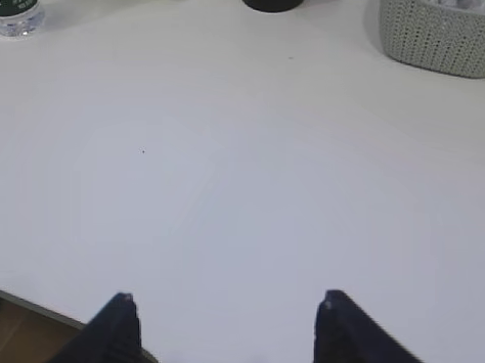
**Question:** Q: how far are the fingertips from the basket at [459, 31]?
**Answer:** 44.6 centimeters

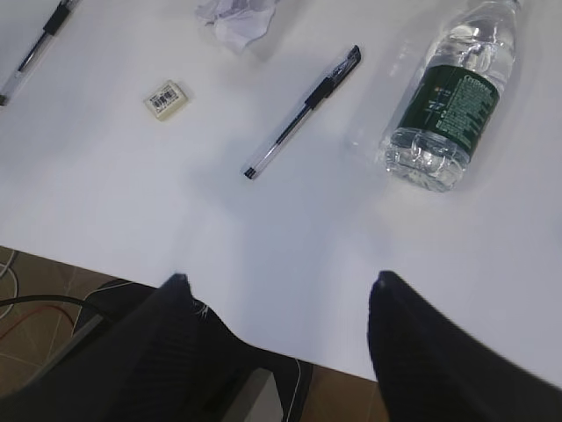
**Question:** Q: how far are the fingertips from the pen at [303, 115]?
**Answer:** 27.6 centimeters

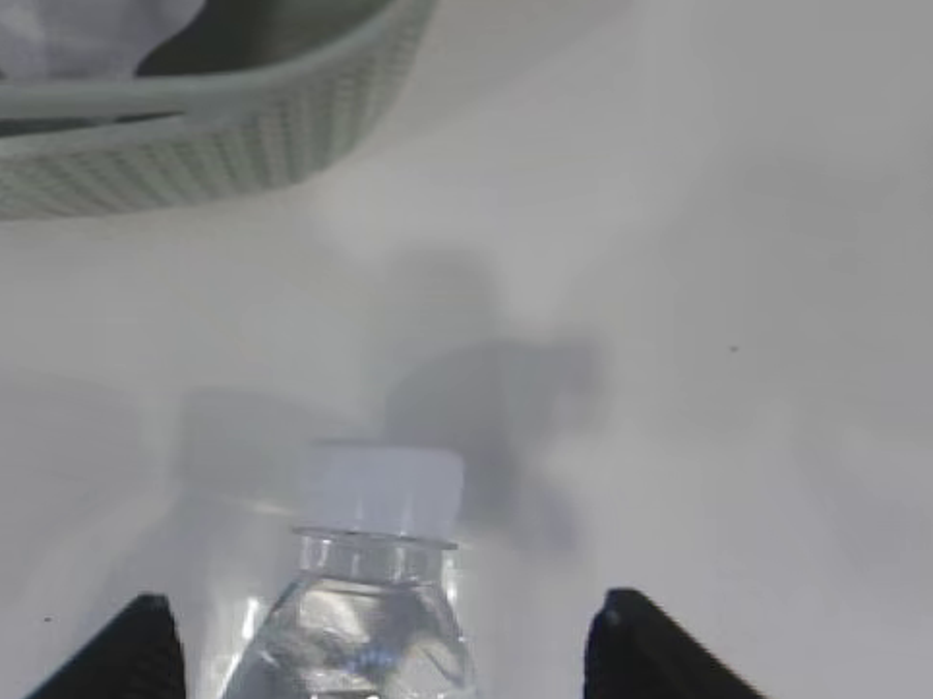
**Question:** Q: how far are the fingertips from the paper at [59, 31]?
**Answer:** 13.3 centimeters

